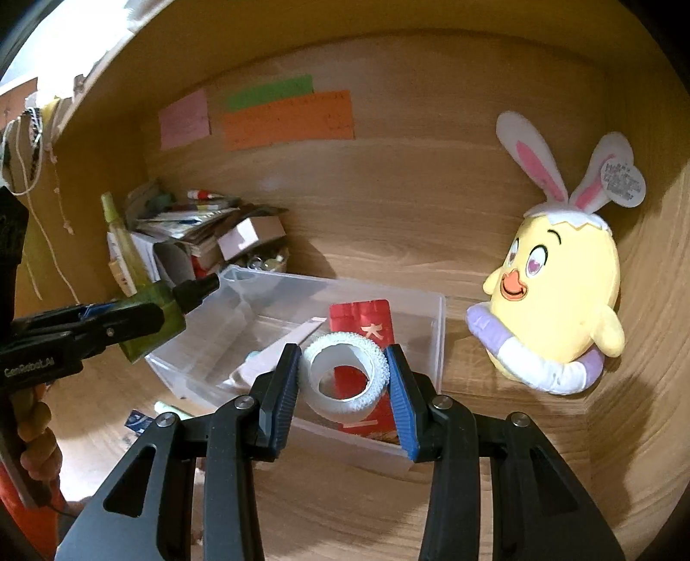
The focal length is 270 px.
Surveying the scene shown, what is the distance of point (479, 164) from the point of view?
25.0 centimetres

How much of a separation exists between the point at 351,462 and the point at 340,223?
0.292 m

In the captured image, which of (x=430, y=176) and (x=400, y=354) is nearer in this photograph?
(x=400, y=354)

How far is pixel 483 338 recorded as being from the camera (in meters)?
0.207

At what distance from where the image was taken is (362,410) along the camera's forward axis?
0.101 metres

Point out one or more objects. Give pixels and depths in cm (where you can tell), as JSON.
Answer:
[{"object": "plush chick", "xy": [561, 302], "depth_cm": 15.6}, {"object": "clear bin", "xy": [436, 337]}]

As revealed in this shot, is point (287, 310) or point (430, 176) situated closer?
point (430, 176)

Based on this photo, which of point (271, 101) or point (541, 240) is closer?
point (541, 240)

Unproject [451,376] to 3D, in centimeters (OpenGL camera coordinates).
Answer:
(11.8, -9.5, -25.3)

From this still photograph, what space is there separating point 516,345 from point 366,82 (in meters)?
0.312

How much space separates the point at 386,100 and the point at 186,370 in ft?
1.238

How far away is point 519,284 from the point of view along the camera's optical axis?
0.647ft

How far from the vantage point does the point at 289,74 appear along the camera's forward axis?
260 millimetres

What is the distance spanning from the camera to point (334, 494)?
0.544ft

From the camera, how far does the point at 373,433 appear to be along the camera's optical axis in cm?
18.4

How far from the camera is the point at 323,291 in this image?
29.0 cm

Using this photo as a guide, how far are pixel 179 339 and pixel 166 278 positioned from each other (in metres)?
0.129

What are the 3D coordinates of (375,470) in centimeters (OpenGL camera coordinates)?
(2.9, -15.1, -18.0)
